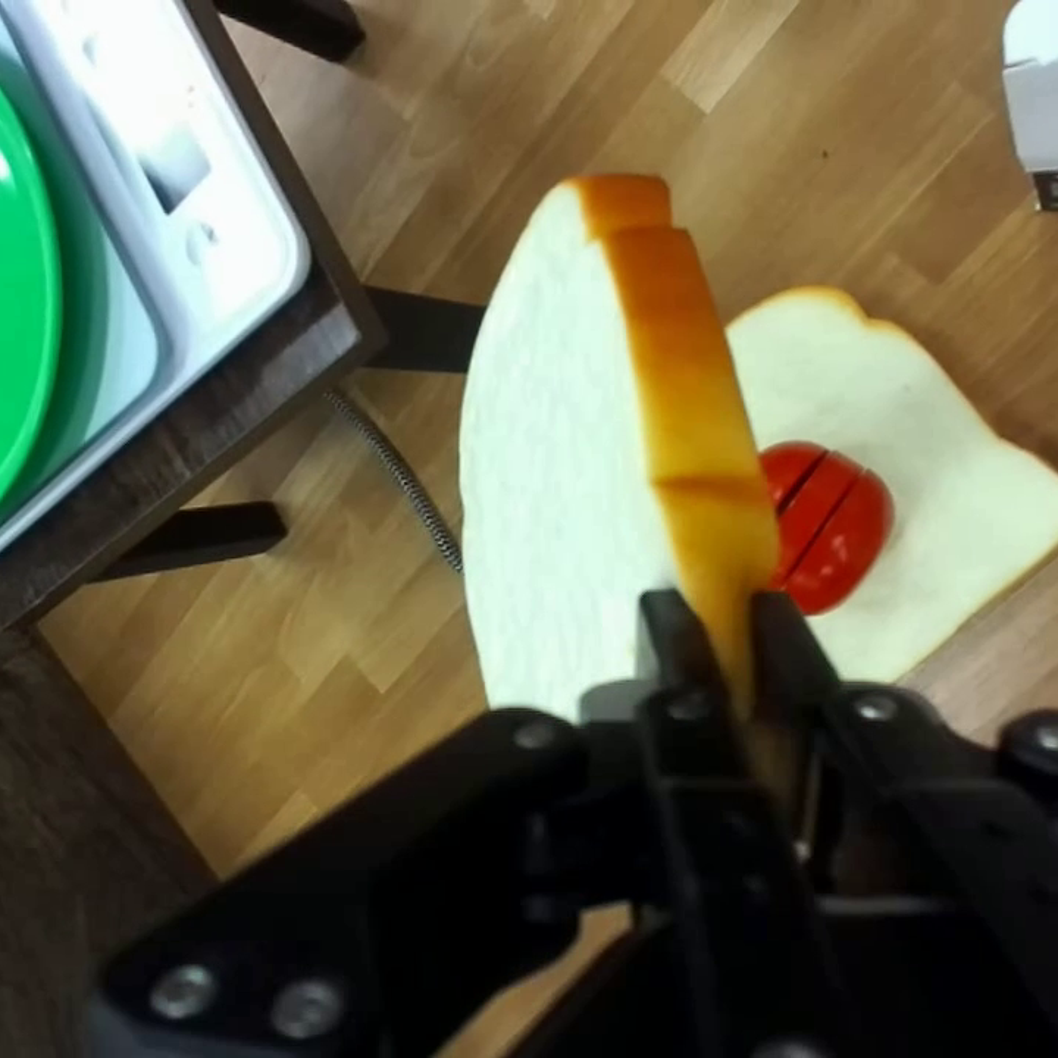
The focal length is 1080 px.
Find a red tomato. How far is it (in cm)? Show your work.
Location: (829, 494)
Endpoints: (824, 449), (838, 604)
Span in pixels = √((838 − 824)² + (604 − 449)²) = 156 px
True span ≈ 5.0 cm
Depth = focal length × true span ÷ span in pixels = 1080 × 5.0 ÷ 156 = 34.6 cm
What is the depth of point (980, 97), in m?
0.365
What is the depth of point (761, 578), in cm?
16.1
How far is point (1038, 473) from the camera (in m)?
0.347
